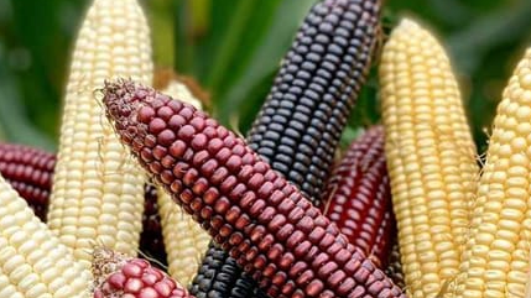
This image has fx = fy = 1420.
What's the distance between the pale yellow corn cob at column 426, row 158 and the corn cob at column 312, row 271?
0.120 meters

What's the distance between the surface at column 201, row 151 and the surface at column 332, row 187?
0.131 meters

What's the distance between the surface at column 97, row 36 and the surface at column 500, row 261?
0.213 meters

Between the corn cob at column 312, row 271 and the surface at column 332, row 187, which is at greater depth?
The surface at column 332, row 187

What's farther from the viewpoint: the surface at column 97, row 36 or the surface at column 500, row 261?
The surface at column 97, row 36

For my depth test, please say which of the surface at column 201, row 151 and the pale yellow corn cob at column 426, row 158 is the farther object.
The pale yellow corn cob at column 426, row 158

